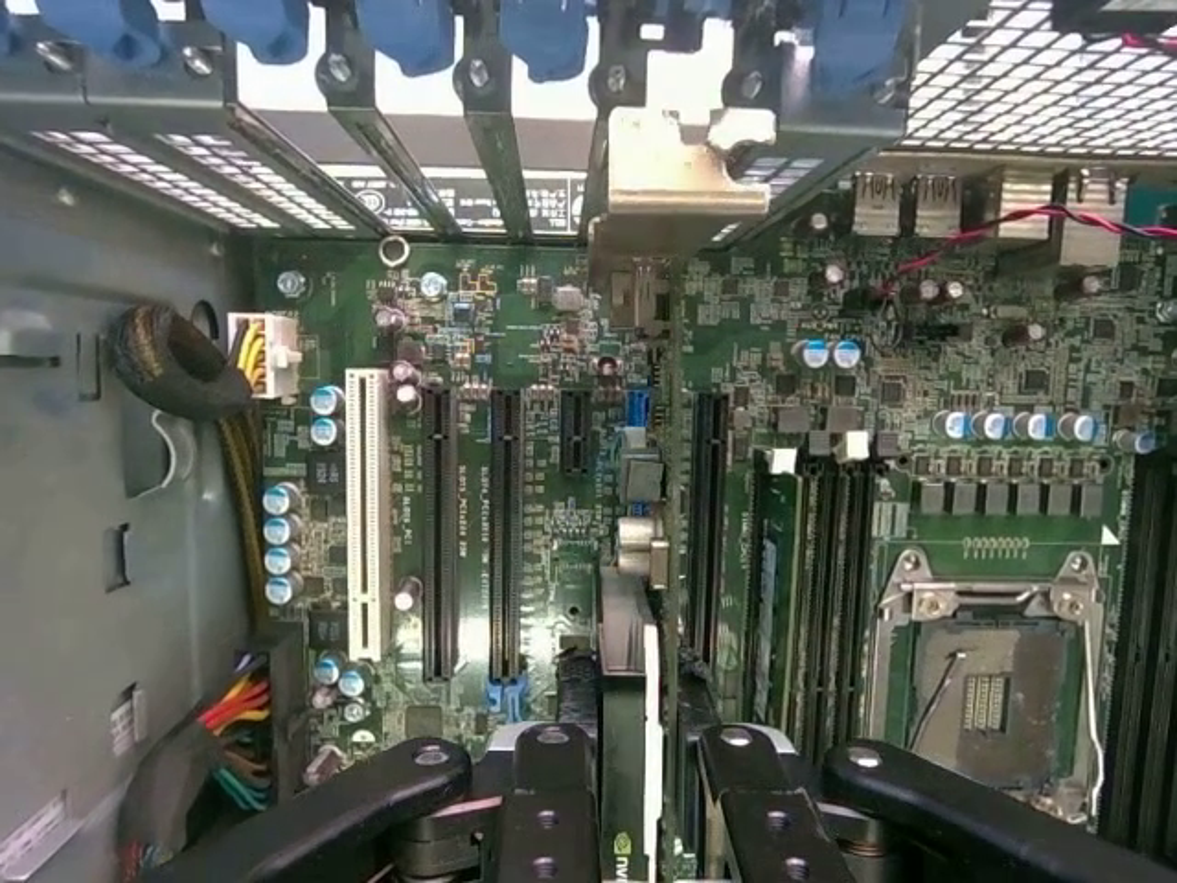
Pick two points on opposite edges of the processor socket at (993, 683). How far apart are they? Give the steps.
Real size ~ 7.4 cm
Edge pixels: (872, 681), (1091, 686)
Size in the image = sqrt((1091 - 872)**2 + (686 - 681)**2) = 219 px
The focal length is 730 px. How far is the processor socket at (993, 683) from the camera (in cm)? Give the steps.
Distance = focal length * real size / size in the image = 730 * 7.4 / 219 = 24.7 cm
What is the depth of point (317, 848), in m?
0.079
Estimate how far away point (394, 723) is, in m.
0.228
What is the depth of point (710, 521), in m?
0.222
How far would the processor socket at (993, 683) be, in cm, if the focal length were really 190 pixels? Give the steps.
Distance = focal length * real size / size in the image = 190 * 7.4 / 219 = 6.4 cm
